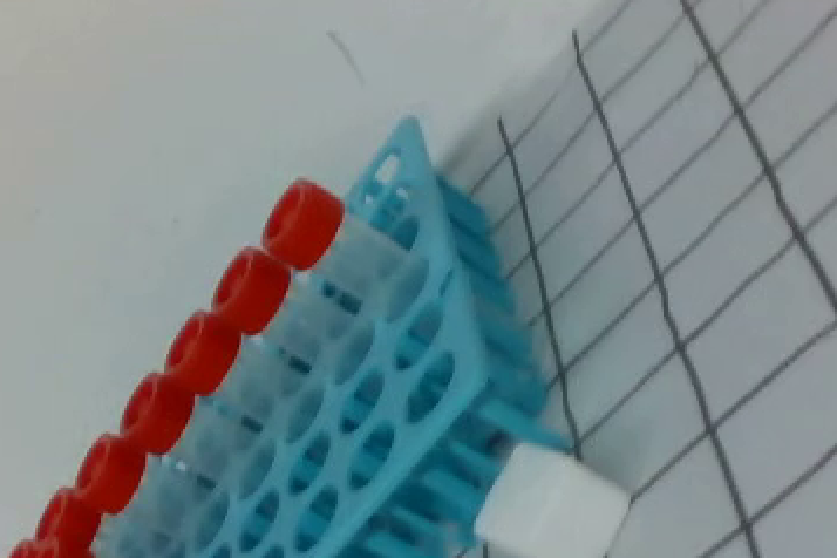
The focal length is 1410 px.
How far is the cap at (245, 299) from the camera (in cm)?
51.3
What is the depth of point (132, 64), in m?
0.629
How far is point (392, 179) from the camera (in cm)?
58.7
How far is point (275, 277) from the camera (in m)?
0.504
